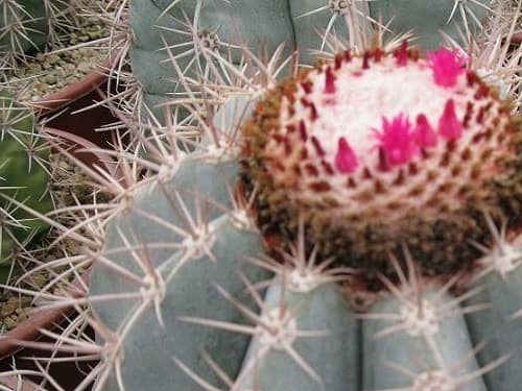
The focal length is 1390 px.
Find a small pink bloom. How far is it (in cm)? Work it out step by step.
Position in the image: (397, 140)
Endpoints: (395, 117), (400, 164)
Size in the image = √((400 − 395)² + (164 − 117)²) = 47 px
Real size ≈ 1.2 cm
Depth = focal length × real size ÷ size in the image = 1390 × 1.2 ÷ 47 = 35.5 cm
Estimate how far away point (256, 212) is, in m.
0.36
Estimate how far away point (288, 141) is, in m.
0.36
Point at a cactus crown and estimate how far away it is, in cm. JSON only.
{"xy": [387, 162], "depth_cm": 35.0}
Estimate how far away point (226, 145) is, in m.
0.38
